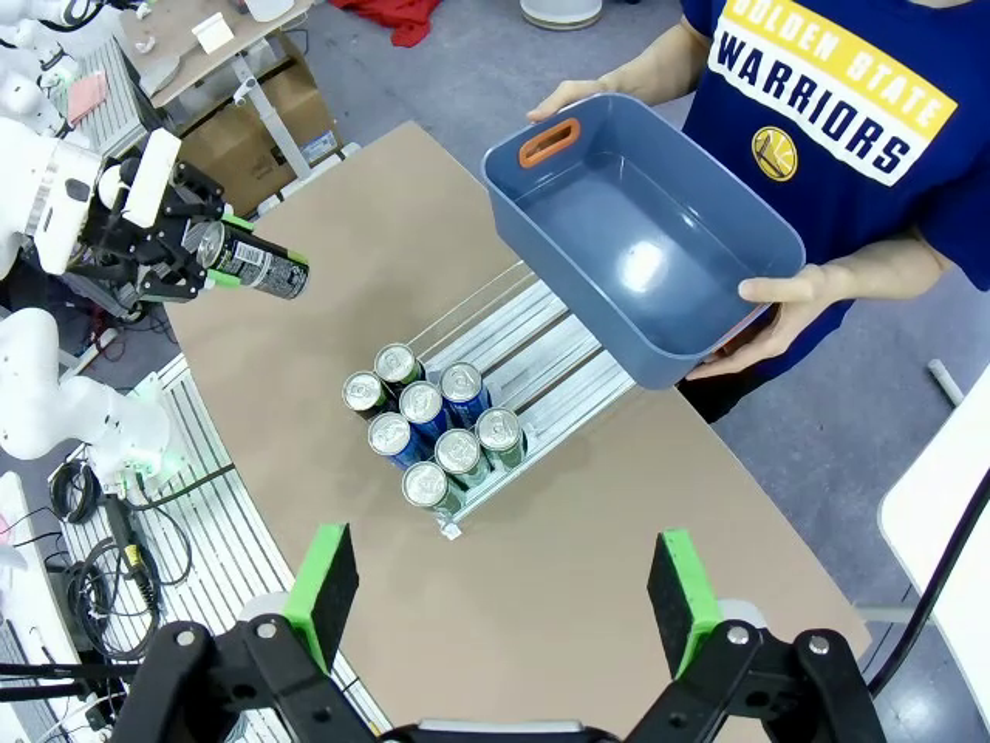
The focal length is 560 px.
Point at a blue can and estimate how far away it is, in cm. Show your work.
Location: (461, 386)
Opposite edges: (449, 403), (483, 382)
Span in pixels = sqrt((483 - 449)**2 + (403 - 382)**2) = 40 px
Real span ~ 4.7 cm
Distance = focal length * real span / span in pixels = 560 * 4.7 / 40 = 65.8 cm
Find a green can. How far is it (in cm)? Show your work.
Location: (500, 432)
Opposite edges: (483, 448), (520, 429)
Span in pixels = sqrt((520 - 483)**2 + (448 - 429)**2) = 42 px
Real span ~ 4.7 cm
Distance = focal length * real span / span in pixels = 560 * 4.7 / 42 = 62.7 cm
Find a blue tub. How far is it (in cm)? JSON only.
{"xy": [621, 212], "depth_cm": 59.4}
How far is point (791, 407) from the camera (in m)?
1.627
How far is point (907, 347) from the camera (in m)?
1.623
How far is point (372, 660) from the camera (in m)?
0.689
